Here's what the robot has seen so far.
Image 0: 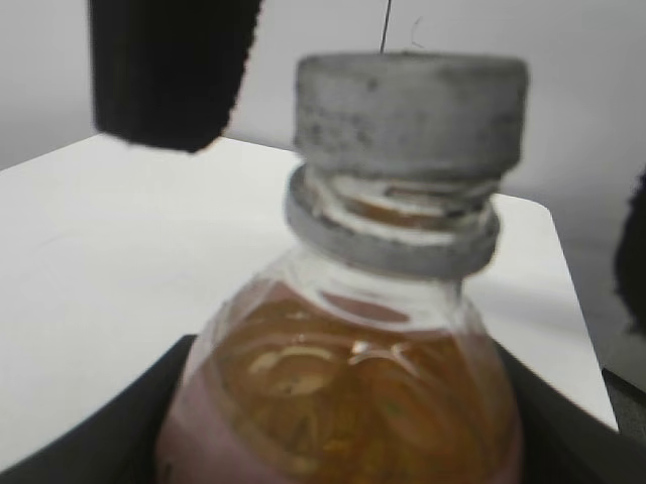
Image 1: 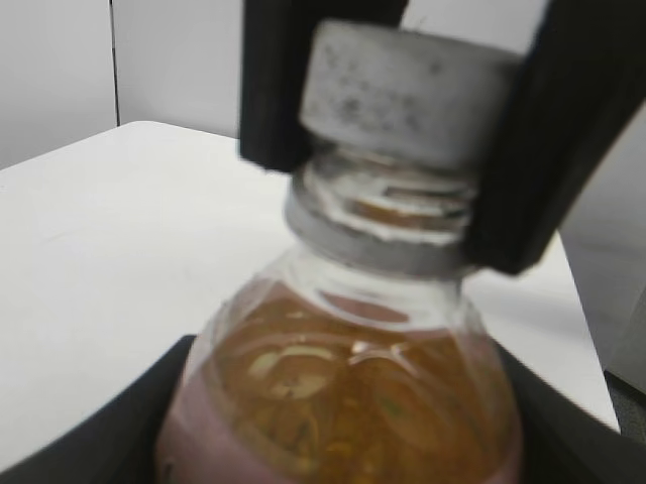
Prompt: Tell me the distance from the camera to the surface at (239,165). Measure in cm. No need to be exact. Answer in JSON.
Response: {"answer_cm": 62}

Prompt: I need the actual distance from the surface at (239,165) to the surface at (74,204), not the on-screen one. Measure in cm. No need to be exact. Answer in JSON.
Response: {"answer_cm": 20}

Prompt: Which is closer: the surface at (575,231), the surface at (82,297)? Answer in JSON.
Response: {"answer": "surface at (82,297)"}

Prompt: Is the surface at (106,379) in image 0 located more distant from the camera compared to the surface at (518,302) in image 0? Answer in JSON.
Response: {"answer": false}

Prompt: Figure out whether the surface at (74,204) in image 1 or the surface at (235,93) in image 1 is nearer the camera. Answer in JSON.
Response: {"answer": "surface at (74,204) in image 1"}

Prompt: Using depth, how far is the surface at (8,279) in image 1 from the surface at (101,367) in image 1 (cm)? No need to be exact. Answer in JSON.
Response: {"answer_cm": 12}

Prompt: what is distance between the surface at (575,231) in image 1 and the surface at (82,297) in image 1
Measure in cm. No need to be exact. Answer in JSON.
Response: {"answer_cm": 56}

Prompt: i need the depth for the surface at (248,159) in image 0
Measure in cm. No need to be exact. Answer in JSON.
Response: {"answer_cm": 65}

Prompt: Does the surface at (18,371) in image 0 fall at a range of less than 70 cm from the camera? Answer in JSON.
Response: {"answer": true}

